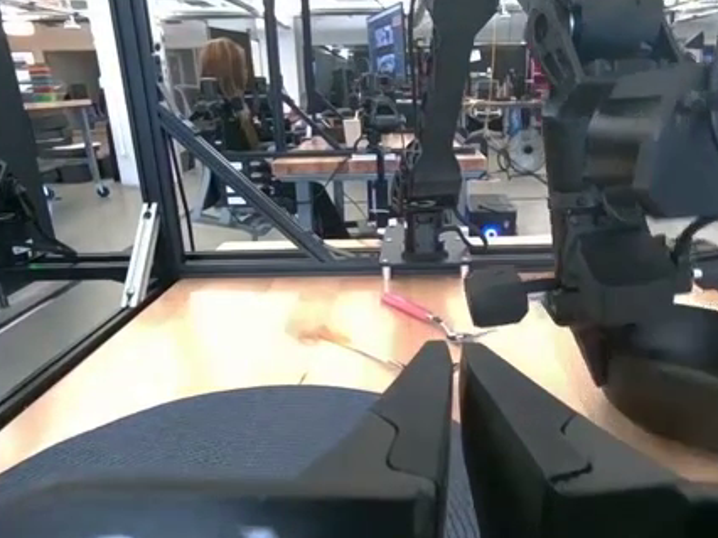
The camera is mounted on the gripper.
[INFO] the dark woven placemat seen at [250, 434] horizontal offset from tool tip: Left 133 millimetres.
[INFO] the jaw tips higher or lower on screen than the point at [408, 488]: Higher.
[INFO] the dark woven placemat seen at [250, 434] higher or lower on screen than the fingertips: Lower.
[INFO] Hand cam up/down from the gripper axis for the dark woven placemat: Down.
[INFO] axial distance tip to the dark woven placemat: 266 millimetres.
